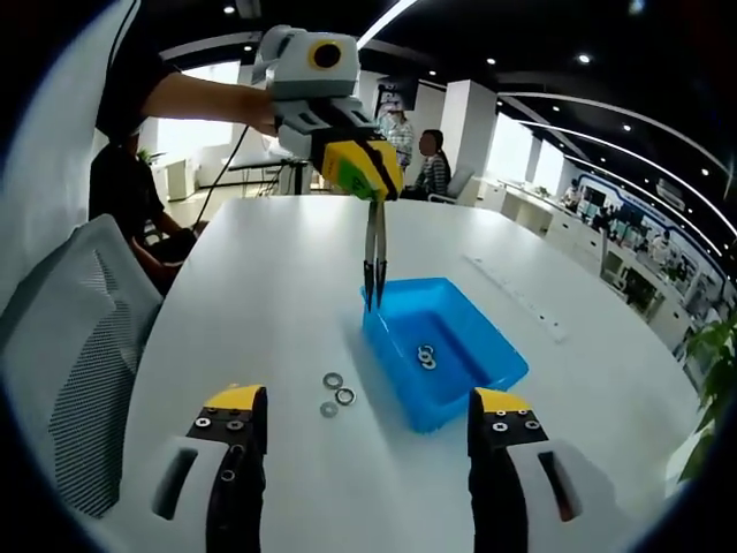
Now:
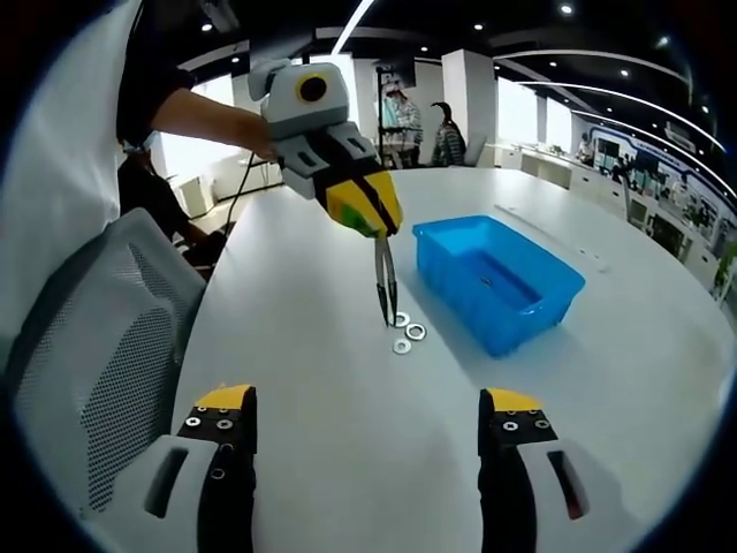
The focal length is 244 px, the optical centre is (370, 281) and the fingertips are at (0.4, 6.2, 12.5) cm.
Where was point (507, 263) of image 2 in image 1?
[455, 330]
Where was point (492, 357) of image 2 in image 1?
[417, 433]
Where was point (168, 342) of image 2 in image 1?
[126, 353]
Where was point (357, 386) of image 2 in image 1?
[284, 441]
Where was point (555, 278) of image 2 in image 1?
[499, 359]
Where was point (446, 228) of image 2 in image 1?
[397, 290]
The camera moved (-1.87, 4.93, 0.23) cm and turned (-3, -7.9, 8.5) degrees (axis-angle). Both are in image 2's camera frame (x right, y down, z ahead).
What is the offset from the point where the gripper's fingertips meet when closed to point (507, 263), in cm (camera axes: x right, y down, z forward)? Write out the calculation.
Same point in image 1: (455, 330)
Lens distortion: too large to triangulate
Depth ≈ 27.2 cm
Right of the camera ≈ 17.3 cm
Down from the camera ≈ -2.3 cm
Offset = (right, down, depth) − fingertips = (17.3, -2.3, 27.2) − (0.4, 6.2, 12.5) = (16.9, -8.5, 14.7) cm
Between the fingers? no
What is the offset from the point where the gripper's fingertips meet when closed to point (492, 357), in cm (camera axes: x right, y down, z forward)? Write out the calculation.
Same point in image 1: (417, 433)
Lens distortion: too large to triangulate
Depth ≈ 17.8 cm
Right of the camera ≈ 10.2 cm
Down from the camera ≈ 6.3 cm
Offset = (right, down, depth) − fingertips = (10.2, 6.3, 17.8) − (0.4, 6.2, 12.5) = (9.8, 0.1, 5.3) cm
Between the fingers? no
